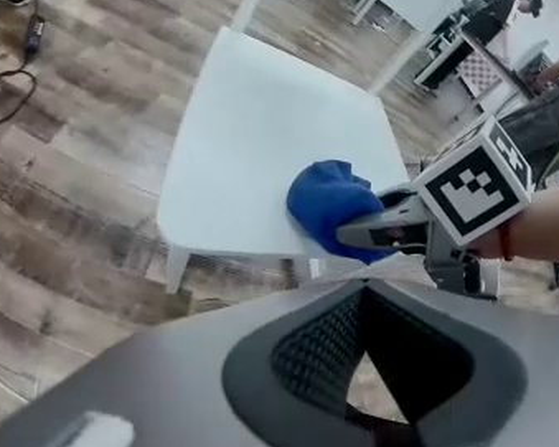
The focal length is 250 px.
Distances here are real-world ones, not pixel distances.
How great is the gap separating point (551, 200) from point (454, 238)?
0.091m

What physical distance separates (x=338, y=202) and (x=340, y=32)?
221.9 cm

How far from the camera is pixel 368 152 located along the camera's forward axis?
0.411m

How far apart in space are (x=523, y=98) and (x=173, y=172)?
1699 mm

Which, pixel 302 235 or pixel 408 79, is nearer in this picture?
pixel 302 235

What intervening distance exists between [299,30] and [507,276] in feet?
7.304

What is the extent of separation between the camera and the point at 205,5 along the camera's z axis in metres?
1.063

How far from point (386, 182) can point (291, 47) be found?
129.2 centimetres

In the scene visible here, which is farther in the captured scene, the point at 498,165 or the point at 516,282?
the point at 516,282

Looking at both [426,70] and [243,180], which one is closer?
[243,180]

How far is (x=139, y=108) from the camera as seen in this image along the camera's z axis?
0.733 meters

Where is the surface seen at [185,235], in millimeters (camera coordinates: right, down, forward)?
(-88, 12, 245)

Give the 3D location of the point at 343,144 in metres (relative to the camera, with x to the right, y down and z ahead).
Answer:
(0.104, -0.131, 0.392)

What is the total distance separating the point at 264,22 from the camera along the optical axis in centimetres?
123.7

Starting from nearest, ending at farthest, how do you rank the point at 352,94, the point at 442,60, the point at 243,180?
the point at 243,180 < the point at 352,94 < the point at 442,60

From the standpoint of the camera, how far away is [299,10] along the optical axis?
1.543m

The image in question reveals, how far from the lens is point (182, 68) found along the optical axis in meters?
0.856

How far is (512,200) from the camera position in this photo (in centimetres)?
12.2

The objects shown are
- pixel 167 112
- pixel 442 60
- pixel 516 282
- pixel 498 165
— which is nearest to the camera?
pixel 498 165

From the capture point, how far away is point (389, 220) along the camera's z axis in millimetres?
207

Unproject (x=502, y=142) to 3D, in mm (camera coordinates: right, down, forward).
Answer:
(164, -54, 130)

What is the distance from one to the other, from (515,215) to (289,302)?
0.190 meters

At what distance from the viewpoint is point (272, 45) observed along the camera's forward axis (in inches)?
46.24
